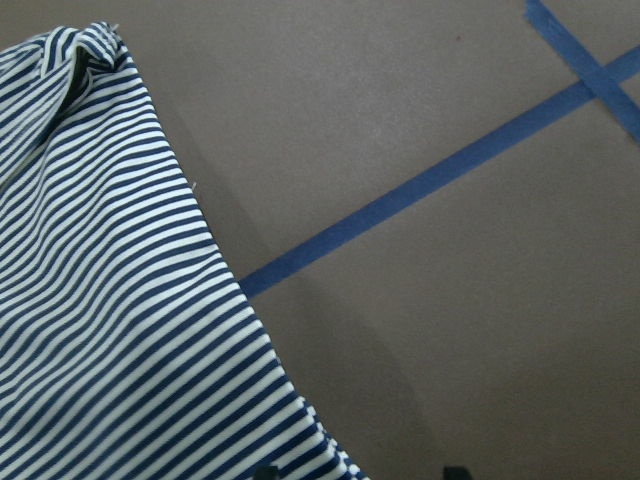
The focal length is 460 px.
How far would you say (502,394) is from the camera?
170mm

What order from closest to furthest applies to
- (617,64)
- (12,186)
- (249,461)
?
(249,461) < (617,64) < (12,186)

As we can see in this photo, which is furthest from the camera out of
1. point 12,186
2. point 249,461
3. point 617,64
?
point 12,186

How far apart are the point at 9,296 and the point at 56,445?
0.07 m

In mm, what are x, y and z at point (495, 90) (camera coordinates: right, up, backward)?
(76, 65, -202)

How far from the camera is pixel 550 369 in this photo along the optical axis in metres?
0.17

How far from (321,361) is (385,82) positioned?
12.9cm

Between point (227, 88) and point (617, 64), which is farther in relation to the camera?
point (227, 88)

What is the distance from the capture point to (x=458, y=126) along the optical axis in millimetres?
201

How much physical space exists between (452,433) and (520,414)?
1.00 inches

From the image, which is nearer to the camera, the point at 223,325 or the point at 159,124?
the point at 223,325

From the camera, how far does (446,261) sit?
0.19m

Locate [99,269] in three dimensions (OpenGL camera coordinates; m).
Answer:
(-0.095, -0.013, -0.199)

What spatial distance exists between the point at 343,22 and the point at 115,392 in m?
0.20

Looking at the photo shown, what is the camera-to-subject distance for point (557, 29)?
0.20 m

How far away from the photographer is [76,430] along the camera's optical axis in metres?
0.18

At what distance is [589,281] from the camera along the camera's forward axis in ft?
0.57

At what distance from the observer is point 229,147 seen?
0.22 meters

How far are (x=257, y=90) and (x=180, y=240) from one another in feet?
0.28

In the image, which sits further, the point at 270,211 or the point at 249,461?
the point at 270,211

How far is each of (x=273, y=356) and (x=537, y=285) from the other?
105 mm

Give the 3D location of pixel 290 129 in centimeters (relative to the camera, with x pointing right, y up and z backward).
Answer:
(-1.5, 5.2, -21.9)

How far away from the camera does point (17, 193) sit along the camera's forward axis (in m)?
0.23
